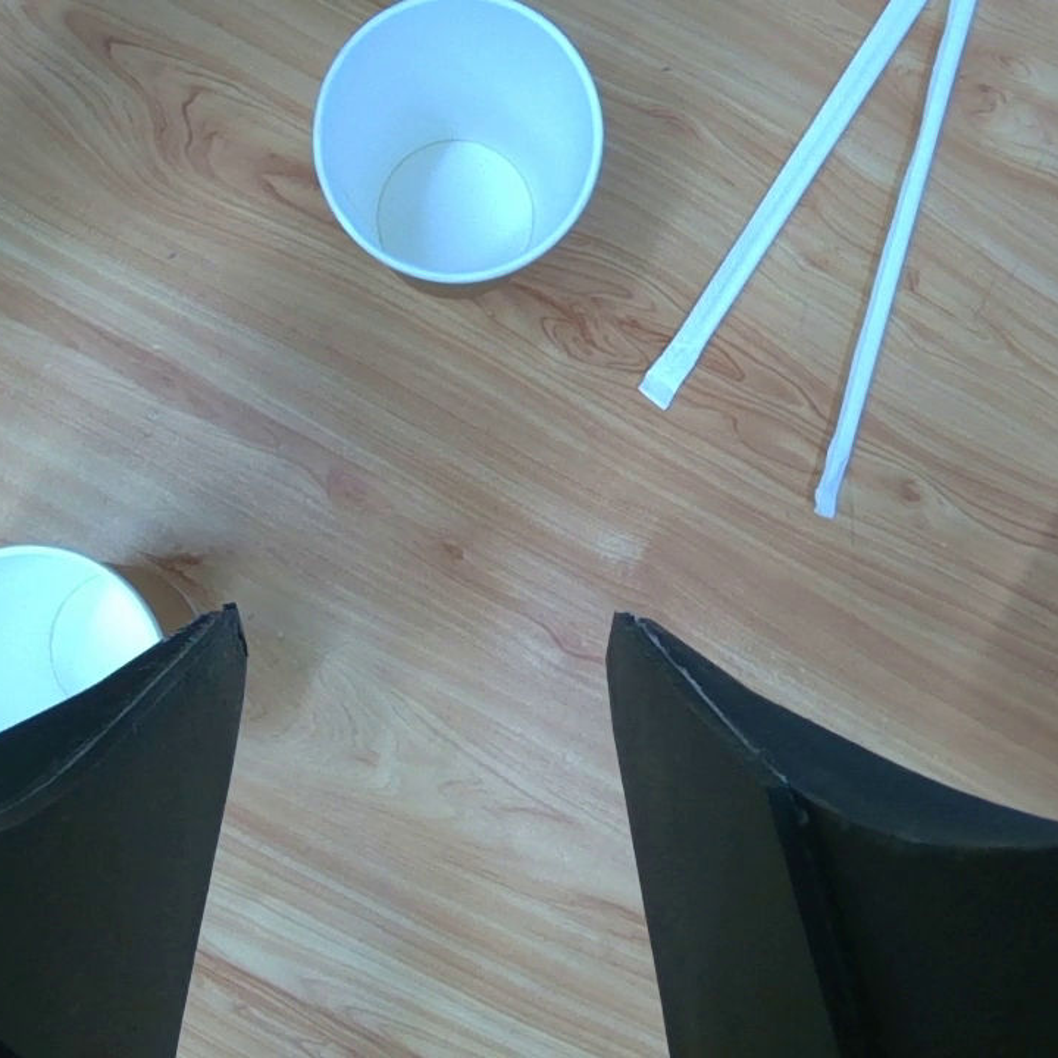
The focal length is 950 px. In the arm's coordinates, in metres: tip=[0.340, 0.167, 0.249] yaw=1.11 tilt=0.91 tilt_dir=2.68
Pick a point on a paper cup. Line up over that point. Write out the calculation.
Paper cup: pixel (460, 108)
Going straight down, the gripper lands at: (431, 583)
Gap right in the picture ~ 0.013 m
Gap up in the picture ~ 0.173 m
Picture right, in the arm's axes = (cos(yaw), sin(yaw)) = (cos(1.11), sin(1.11)) = (0.445, 0.896)
Picture up, in the arm's axes = (-sin(yaw), cos(yaw)) = (-0.896, 0.445)
Move = gap right * picture right + gap up * picture up = 0.013 * (0.445, 0.896) + 0.173 * (-0.896, 0.445) = (-0.149, 0.089) m
Goal = tip + move = (0.340, 0.167) + (-0.149, 0.089) = (0.191, 0.256) m
Length of the move = sqrt((-0.149)**2 + 0.089**2) = 0.174 m
Lined up before moving (within 0.02 m)? 0.174 >= 0.02, so no
